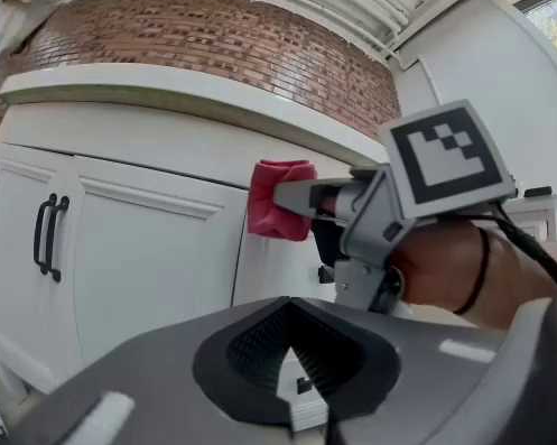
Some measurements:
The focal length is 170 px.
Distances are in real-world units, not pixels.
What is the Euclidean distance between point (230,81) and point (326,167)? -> Around 20.3 centimetres.
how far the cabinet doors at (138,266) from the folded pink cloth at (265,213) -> Around 18.5 centimetres.
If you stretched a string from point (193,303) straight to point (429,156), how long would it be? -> Around 28.4 centimetres.
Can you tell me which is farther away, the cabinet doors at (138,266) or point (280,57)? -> Point (280,57).
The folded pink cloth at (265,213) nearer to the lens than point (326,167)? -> Yes.
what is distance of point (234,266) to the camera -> Around 22.7 centimetres.
